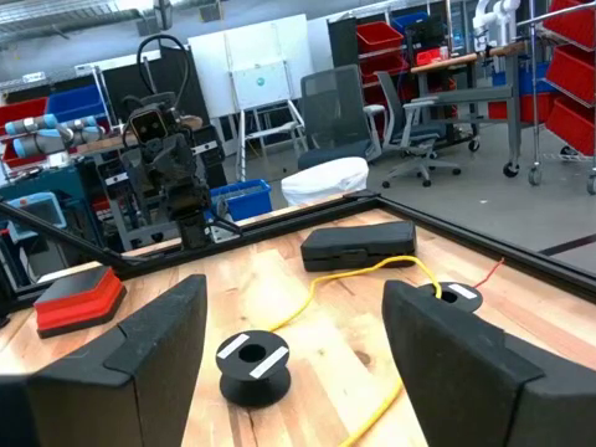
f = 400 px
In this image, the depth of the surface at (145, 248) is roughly 0.85 metres.
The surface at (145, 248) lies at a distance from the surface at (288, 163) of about 3.90 metres.
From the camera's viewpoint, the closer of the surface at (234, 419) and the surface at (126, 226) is the surface at (234, 419).
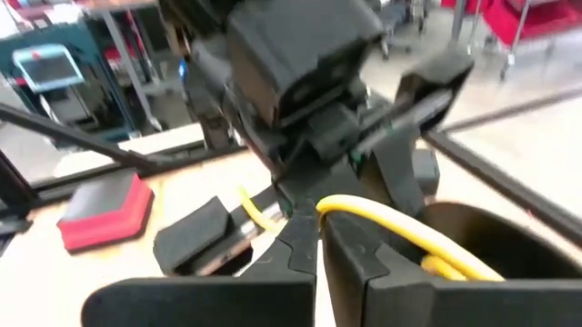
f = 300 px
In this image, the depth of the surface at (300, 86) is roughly 0.10 metres.
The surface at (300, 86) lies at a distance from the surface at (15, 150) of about 3.16 metres.
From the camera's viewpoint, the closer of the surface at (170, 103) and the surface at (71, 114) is the surface at (71, 114).
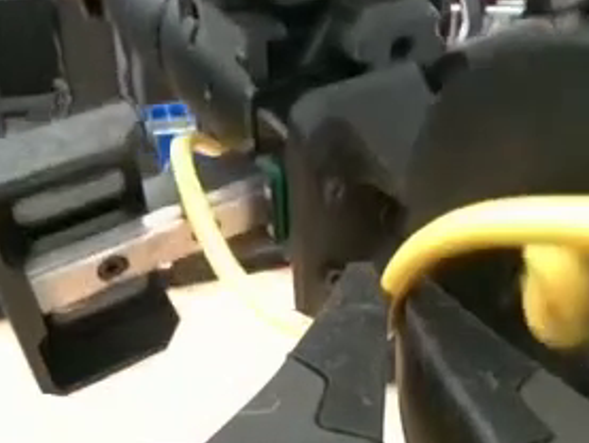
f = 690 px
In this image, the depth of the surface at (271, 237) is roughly 0.16 metres.
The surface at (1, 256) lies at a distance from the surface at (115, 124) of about 0.03 metres.
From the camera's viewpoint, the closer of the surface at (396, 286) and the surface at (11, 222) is the surface at (396, 286).
